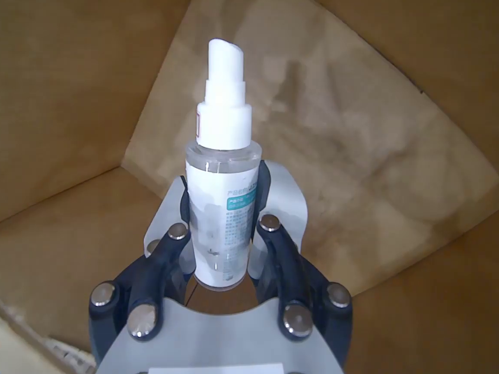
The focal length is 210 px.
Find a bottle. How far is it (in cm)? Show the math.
Location: (224, 159)
Edge pixels: (185, 160), (257, 169)
Size in pixels = √((257 - 185)² + (169 - 160)²) = 73 px
Physical size ≈ 3.5 cm
Distance from the camera = focal length · physical size / size in pixels = 210 · 3.5 / 73 = 10.1 cm
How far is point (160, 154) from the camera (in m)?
0.218
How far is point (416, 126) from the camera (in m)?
0.146
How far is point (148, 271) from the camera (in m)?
0.069
